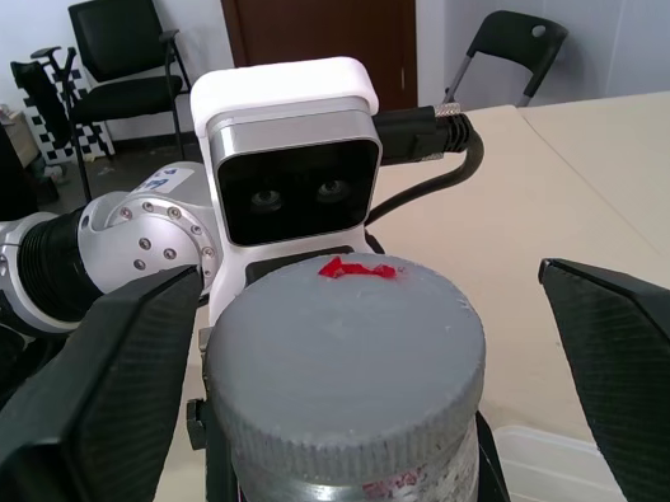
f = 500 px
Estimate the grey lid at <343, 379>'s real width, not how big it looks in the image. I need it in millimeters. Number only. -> 43
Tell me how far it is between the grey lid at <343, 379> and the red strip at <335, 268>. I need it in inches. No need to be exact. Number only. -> 1
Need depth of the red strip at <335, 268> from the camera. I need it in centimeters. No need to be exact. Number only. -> 10
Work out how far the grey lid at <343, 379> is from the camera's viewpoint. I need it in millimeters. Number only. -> 73
